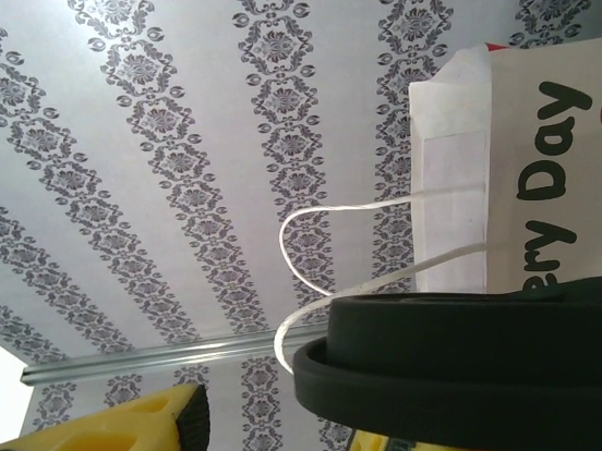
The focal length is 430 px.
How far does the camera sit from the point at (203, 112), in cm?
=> 46.8 cm.
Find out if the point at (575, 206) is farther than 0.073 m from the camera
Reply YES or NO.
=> YES
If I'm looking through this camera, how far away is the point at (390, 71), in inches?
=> Estimated at 17.7 in.
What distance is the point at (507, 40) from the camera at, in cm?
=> The camera is 43.5 cm from the point at (507, 40).
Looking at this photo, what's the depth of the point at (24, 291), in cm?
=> The depth is 67.4 cm.
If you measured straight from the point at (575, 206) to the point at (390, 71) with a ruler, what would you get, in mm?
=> 328 mm
